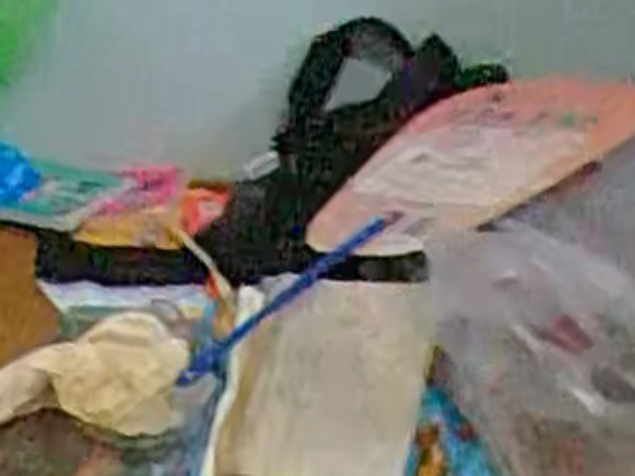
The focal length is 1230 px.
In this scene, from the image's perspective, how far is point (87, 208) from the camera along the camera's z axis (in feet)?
3.071

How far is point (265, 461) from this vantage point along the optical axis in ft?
2.093

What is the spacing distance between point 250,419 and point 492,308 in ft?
0.477

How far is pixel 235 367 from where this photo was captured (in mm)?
656

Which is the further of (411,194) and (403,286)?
(411,194)

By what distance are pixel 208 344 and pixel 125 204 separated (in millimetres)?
250

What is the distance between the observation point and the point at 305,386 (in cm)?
64.1

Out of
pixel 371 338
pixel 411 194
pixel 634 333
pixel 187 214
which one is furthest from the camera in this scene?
pixel 187 214

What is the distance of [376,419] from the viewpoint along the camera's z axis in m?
0.628

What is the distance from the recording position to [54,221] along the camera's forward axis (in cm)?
91.3

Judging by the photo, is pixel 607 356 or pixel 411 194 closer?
pixel 607 356

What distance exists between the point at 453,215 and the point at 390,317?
0.294 ft

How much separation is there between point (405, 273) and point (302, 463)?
11.2 centimetres

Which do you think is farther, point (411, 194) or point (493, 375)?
point (411, 194)

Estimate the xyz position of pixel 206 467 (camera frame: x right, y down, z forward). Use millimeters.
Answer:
(-60, 123, 654)

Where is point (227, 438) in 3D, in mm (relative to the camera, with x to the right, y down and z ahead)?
(-48, 107, 650)

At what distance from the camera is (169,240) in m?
0.917

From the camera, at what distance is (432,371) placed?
0.621m

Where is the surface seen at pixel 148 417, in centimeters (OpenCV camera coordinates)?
(-9.2, 9.8, 66.5)

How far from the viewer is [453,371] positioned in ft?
2.023

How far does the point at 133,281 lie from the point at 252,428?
23.8cm

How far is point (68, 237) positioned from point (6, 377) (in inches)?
8.93

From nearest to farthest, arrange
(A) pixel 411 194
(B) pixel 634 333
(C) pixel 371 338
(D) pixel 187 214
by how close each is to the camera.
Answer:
(B) pixel 634 333 < (C) pixel 371 338 < (A) pixel 411 194 < (D) pixel 187 214
